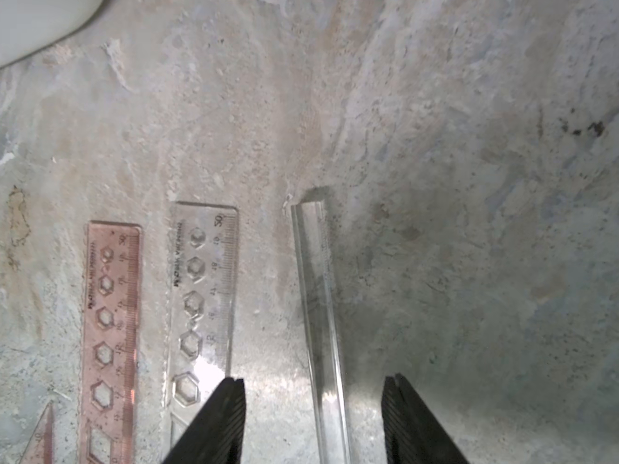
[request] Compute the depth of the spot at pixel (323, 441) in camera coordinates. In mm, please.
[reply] 139 mm
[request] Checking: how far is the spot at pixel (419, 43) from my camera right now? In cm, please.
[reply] 12.0 cm
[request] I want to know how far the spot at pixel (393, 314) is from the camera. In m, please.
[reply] 0.130 m
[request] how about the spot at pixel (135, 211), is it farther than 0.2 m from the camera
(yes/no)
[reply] no
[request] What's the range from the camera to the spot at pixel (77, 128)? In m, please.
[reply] 0.152 m
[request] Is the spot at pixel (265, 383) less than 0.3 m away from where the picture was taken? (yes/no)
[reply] yes
